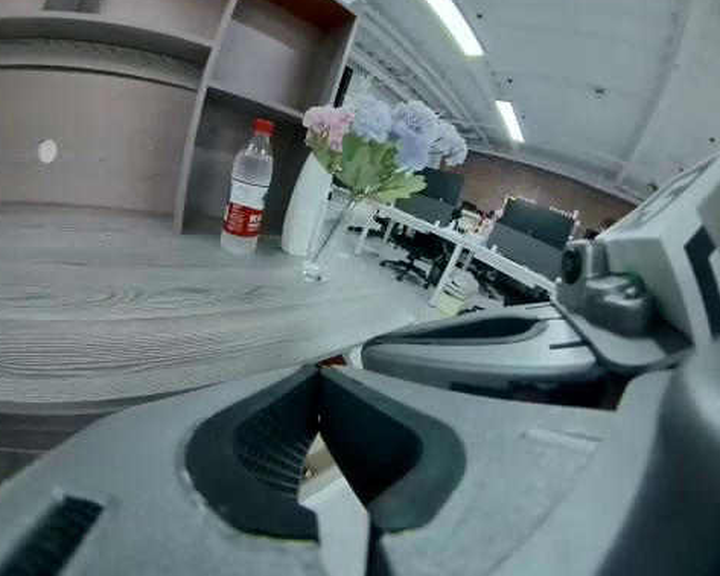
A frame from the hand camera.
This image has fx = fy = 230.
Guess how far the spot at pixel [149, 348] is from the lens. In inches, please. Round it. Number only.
6
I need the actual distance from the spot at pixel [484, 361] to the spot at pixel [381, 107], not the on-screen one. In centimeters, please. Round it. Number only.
25
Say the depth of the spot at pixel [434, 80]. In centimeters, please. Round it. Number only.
269
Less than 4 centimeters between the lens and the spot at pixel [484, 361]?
No
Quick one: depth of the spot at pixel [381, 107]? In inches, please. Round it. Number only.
8
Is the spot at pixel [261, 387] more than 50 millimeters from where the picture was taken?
Yes
